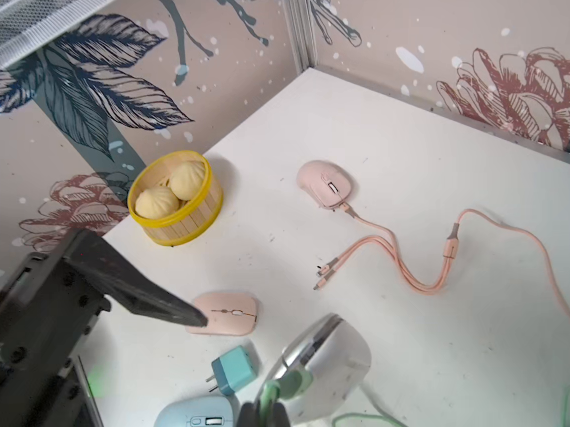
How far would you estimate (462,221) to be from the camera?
49.2cm

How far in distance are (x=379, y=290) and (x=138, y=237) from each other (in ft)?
1.454

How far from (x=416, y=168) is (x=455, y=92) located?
17.0cm

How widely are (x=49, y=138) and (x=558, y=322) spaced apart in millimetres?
783

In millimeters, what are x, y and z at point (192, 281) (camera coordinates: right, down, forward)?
(-153, 104, 537)

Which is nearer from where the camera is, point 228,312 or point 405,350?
point 405,350

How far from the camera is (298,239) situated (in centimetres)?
53.7

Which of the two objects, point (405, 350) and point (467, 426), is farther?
point (405, 350)

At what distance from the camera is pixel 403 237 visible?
1.637 ft

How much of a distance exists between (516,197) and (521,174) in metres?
0.039

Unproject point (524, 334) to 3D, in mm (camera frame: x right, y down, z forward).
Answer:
(267, 128, 392)

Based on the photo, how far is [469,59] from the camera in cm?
58.0

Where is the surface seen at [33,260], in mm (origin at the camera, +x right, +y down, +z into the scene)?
(-139, 25, 176)

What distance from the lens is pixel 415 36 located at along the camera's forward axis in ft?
2.047

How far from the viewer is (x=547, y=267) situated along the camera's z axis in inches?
16.91

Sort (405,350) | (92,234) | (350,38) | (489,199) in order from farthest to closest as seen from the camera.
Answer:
(350,38)
(489,199)
(405,350)
(92,234)

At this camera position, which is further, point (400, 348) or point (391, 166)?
point (391, 166)

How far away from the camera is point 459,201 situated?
0.512 m

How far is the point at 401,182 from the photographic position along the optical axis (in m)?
0.556

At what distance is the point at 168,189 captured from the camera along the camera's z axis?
1.952 ft

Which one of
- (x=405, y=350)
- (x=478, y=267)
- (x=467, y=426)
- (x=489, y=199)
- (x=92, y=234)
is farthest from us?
(x=489, y=199)

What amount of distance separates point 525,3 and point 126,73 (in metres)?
0.625

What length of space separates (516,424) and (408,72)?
0.557 m
